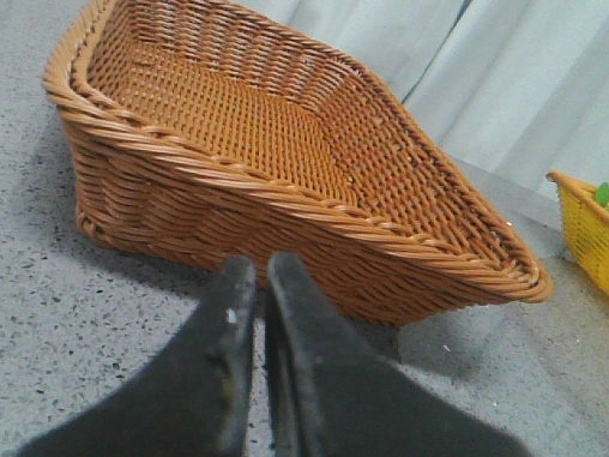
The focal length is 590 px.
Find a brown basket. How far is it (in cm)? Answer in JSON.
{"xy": [228, 136], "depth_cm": 39.4}
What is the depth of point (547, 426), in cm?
29.5
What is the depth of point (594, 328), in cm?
44.1
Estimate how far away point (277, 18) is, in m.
0.638
